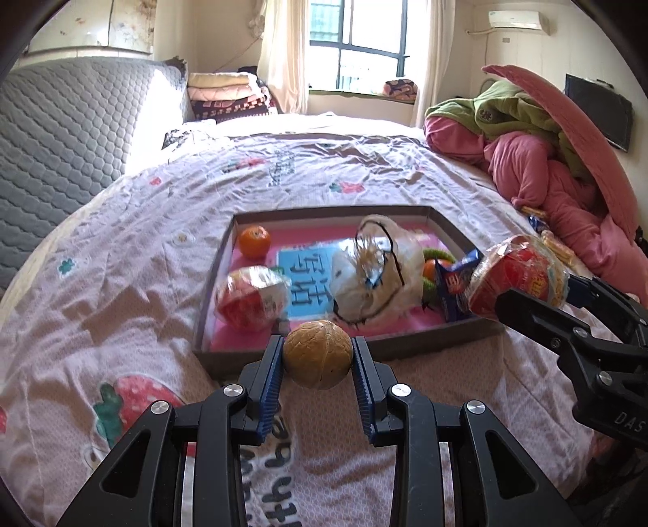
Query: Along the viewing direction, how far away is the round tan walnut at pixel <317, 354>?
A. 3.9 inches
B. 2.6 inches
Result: A
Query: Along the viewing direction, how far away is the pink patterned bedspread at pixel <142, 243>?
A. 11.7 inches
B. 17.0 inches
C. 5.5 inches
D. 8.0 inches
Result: A
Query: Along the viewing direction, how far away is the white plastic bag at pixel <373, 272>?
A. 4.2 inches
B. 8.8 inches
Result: B
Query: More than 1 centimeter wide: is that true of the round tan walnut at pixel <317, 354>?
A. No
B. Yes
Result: B
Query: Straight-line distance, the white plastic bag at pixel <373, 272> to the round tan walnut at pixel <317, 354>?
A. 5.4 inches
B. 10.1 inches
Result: A
